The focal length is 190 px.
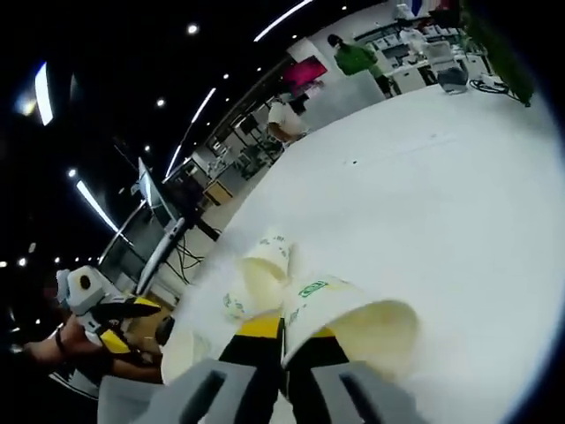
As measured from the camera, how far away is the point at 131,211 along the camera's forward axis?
4.430 metres

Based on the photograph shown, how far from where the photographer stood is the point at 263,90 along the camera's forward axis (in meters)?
4.248

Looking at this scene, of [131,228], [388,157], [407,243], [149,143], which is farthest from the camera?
[131,228]

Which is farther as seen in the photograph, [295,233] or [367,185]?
[295,233]

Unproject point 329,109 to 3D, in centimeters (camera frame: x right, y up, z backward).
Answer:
(25.4, 64.4, -84.5)

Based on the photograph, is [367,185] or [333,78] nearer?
[367,185]

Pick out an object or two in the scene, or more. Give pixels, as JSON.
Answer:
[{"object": "held cup", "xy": [353, 322]}, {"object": "lowest cup", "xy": [181, 353]}]

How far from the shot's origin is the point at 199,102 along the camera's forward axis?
3.283 meters

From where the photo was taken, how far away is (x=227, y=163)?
198.51 inches

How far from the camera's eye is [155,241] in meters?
4.859

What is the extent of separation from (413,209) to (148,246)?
6.319 m

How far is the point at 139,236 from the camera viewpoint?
453.8 cm

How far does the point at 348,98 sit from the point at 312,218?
32.01 inches

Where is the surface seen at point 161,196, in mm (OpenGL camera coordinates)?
(-354, 88, -449)

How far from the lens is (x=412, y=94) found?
20.31 inches

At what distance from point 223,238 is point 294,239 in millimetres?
380

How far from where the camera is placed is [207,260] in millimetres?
599

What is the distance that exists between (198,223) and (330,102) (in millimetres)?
902
